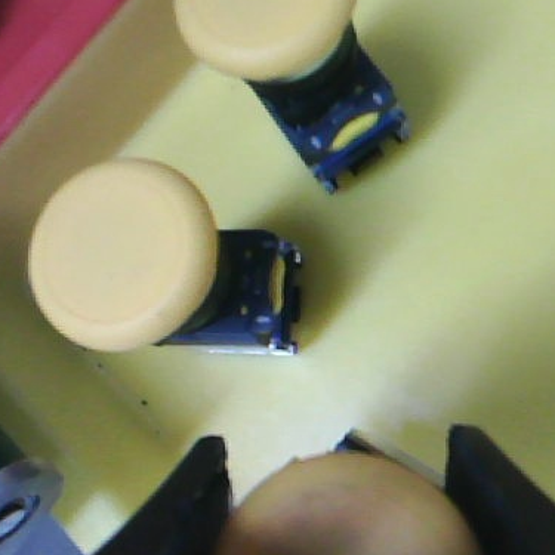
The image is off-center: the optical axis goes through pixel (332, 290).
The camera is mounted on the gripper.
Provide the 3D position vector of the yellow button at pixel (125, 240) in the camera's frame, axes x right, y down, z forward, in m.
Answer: (-0.039, -0.010, 0.138)
